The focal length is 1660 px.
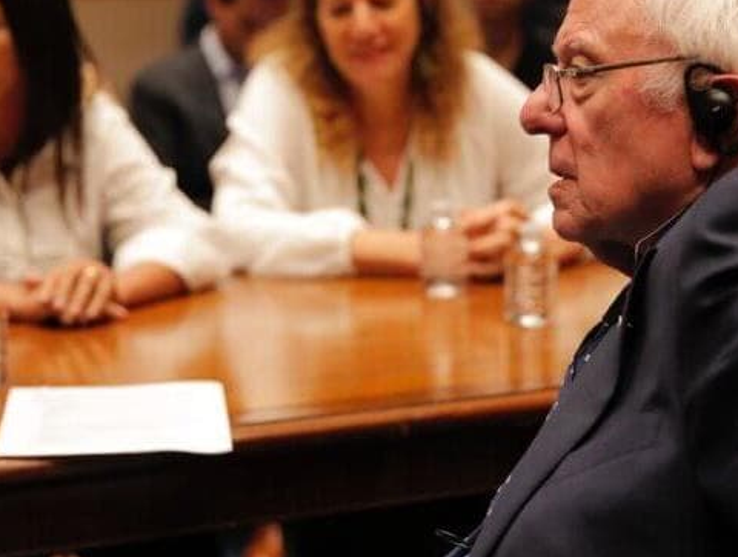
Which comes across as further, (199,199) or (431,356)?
(199,199)

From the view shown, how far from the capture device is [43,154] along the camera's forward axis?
9.32 feet

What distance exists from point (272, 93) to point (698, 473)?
2.13 meters

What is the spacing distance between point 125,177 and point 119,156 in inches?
1.5

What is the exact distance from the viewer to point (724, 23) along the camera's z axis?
131 centimetres

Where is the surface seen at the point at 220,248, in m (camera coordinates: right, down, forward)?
(-0.26, -0.05, 2.87)

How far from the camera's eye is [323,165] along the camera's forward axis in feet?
10.2

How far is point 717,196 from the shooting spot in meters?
1.12

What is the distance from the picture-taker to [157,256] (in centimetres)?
266

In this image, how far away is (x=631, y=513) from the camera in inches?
45.8

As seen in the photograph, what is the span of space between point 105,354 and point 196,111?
178 centimetres

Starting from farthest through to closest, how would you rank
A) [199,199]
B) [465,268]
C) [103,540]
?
1. [199,199]
2. [465,268]
3. [103,540]

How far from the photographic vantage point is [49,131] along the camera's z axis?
283cm

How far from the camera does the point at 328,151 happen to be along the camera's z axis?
3088 mm

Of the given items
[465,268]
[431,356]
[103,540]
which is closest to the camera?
[103,540]

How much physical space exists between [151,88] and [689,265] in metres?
3.04

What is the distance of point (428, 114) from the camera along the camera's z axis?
314 centimetres

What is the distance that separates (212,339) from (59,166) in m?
0.63

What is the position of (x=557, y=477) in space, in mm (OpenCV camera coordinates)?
(140, 148, 1237)

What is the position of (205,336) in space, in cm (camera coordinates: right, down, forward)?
(-23, 8, 239)

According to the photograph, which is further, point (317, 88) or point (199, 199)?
point (199, 199)

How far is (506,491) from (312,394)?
2.59 ft

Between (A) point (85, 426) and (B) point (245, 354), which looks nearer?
(A) point (85, 426)
